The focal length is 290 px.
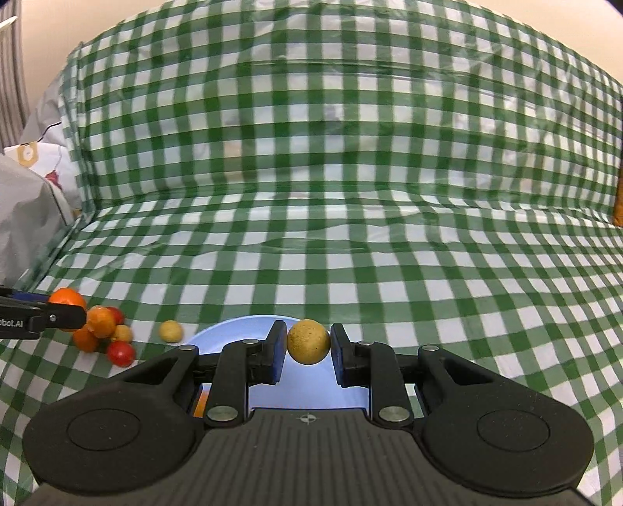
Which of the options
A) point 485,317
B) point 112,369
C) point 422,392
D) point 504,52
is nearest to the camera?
point 422,392

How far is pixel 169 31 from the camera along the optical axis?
38.4 cm

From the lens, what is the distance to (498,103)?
432mm

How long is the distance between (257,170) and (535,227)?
1.850ft

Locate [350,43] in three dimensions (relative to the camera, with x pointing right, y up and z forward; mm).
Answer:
(74, 390, 411)

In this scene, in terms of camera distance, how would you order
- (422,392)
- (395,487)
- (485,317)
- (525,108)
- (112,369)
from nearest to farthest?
(395,487)
(422,392)
(112,369)
(485,317)
(525,108)

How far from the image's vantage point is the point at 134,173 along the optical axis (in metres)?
0.509

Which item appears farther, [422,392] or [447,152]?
[447,152]

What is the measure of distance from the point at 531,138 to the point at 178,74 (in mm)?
730

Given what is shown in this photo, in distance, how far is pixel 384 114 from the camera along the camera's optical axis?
469 mm

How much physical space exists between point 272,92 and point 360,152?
0.639 feet

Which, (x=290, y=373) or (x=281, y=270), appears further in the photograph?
(x=281, y=270)

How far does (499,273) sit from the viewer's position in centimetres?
36.6

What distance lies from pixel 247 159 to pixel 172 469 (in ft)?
1.756

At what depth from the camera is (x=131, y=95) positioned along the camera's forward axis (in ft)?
1.417

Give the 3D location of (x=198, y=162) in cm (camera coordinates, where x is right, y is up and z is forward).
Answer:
(-21.2, 19.1, 51.2)

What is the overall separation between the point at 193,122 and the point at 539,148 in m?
0.724

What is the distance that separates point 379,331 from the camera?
309 mm

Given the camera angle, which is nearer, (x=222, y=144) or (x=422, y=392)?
(x=422, y=392)

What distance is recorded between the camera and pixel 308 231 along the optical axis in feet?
1.457

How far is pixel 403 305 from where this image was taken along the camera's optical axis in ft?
1.092

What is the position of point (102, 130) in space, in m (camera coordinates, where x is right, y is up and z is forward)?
(-0.432, 0.274, 0.452)

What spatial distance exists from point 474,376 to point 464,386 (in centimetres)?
1.3
